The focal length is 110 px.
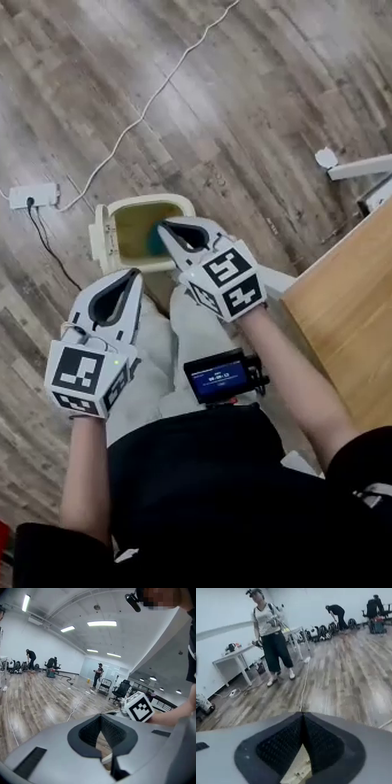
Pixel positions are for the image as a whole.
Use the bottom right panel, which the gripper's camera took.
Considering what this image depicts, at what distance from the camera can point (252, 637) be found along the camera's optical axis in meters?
3.541

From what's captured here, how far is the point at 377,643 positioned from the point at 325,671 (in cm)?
153.4

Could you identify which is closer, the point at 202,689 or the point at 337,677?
the point at 337,677

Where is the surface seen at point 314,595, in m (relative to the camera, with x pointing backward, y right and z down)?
(-3.710, 0.912, -4.048)

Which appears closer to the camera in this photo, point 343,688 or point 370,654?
point 343,688

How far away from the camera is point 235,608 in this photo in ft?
8.872

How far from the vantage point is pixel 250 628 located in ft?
11.196

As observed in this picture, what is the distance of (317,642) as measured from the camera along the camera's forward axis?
3637 millimetres

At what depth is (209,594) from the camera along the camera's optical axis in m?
1.845

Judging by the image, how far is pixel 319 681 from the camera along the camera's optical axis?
162.7cm

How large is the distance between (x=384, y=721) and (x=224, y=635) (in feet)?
12.153

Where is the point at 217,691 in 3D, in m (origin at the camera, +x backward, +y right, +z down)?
(-2.501, -1.926, 0.222)

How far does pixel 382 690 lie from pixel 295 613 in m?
5.126

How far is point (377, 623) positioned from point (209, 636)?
15.194 ft

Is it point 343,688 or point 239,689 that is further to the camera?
point 239,689

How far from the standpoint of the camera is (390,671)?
1.140 metres

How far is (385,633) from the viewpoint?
2173 mm
